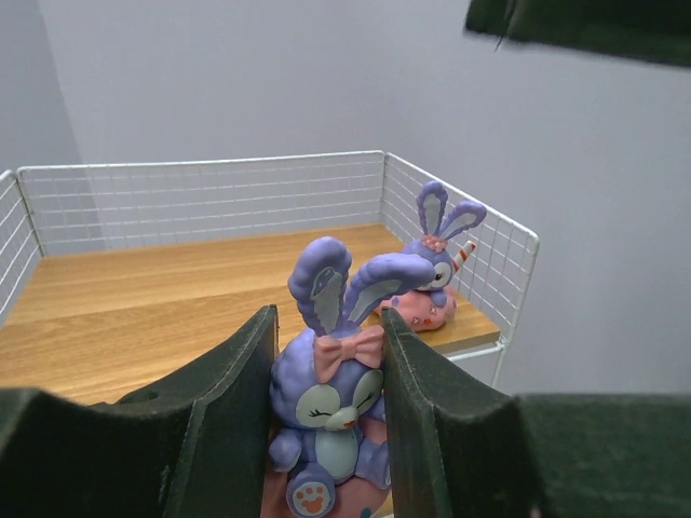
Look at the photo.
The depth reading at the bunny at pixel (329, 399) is 11.9 cm.
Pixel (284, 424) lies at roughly 12.6 cm from the camera.
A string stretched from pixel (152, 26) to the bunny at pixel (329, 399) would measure 54.8 cm.
